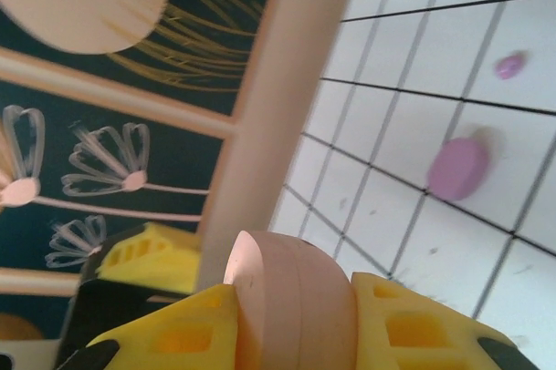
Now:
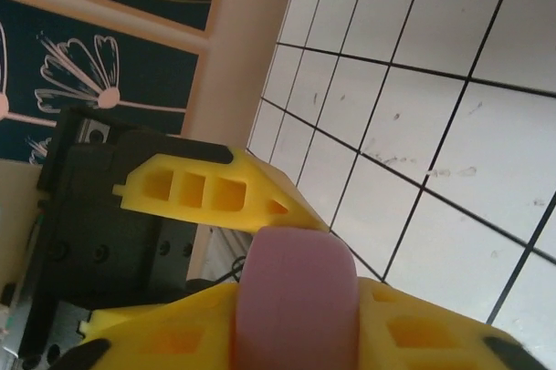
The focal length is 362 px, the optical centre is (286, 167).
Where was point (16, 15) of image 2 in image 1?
[54, 107]
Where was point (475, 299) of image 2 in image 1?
out of view
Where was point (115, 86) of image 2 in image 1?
[141, 169]
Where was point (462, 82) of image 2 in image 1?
[506, 235]
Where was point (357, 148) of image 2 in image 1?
[388, 271]
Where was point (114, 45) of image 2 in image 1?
[142, 132]
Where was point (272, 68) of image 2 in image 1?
[297, 157]
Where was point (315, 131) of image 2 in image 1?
[342, 240]
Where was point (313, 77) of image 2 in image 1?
[341, 181]
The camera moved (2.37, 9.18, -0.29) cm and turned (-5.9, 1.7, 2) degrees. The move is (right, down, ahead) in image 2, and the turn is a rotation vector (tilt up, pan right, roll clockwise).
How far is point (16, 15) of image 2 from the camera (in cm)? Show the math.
Same point in image 1: (54, 107)
Lens distortion: small
Without the rotation = (54, 107) rotated by (5.9, -1.7, -2) degrees = (30, 75)
Parallax in y = 75 - 15 = 60 px
Pixels from centre = 75 - 167 = -92 px
Depth = (focal length * move down - pixels from centre * move ahead) / parallax = (362 * 9.18 - (-92) * (-0.29)) / 60 = (3323.16 - 26.68) / 60 = 3296.48 / 60 = 54.9 cm
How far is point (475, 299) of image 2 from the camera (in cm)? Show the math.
Same point in image 1: out of view, so can't triangulate
Depth by eye: about 26.9 cm
